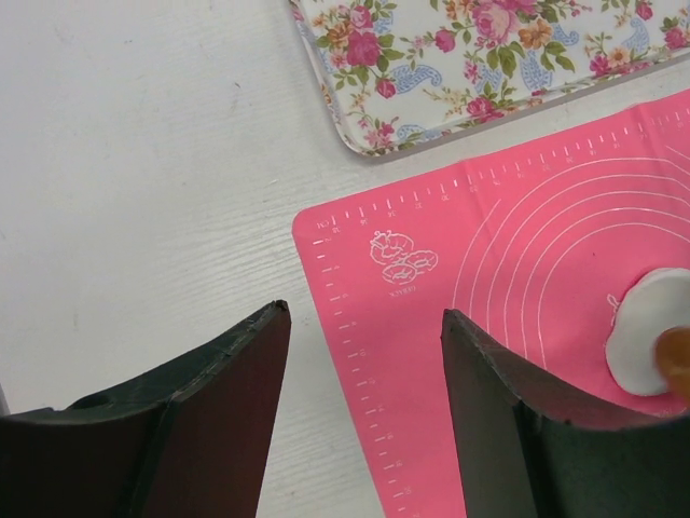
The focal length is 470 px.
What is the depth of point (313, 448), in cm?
30.4
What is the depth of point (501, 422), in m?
0.076
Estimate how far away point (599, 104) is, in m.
0.338
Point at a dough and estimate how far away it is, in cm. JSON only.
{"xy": [662, 304], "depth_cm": 33.1}
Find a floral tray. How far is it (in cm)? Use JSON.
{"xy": [430, 65], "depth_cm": 32.0}
